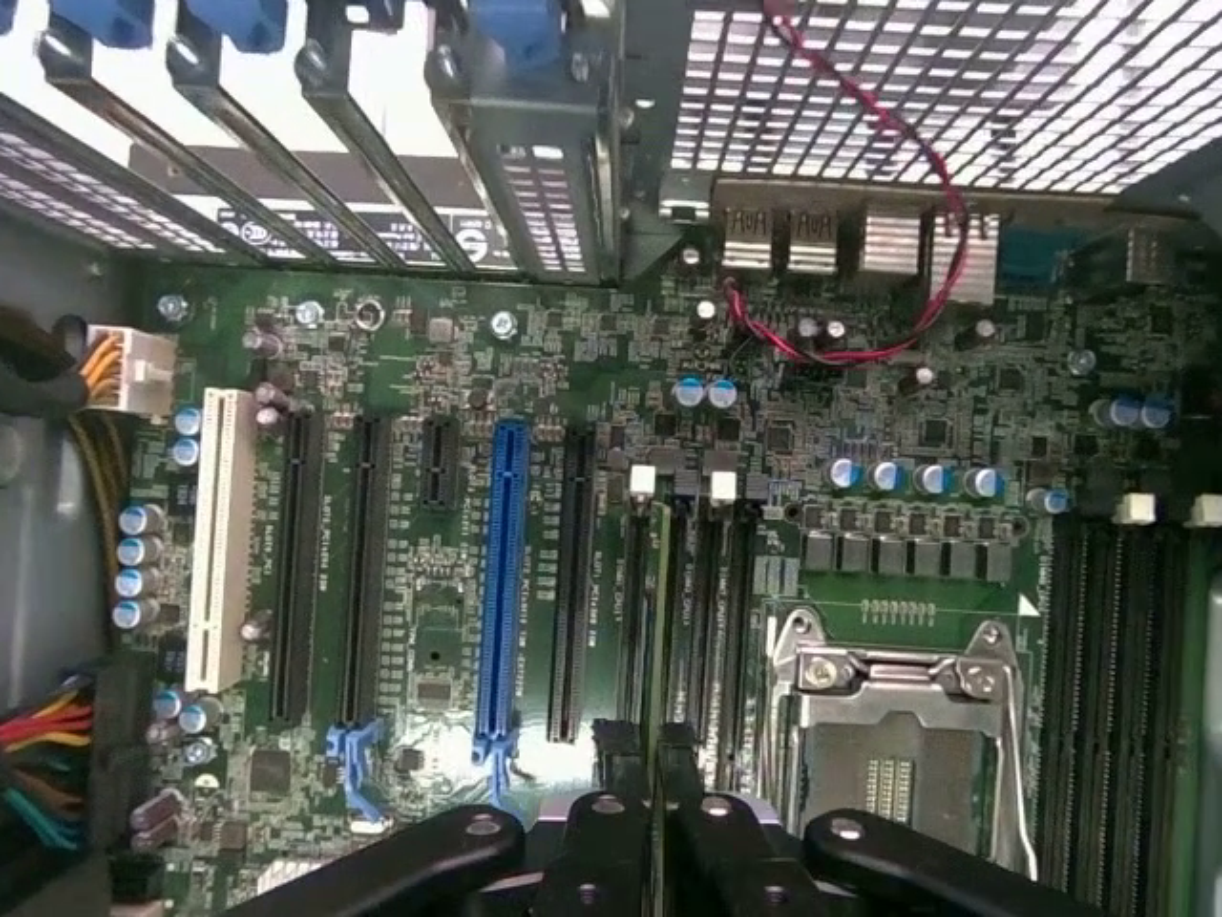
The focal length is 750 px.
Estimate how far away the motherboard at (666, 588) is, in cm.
21.7
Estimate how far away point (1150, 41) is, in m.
0.120
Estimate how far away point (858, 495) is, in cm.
22.1
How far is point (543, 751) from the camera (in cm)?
22.1
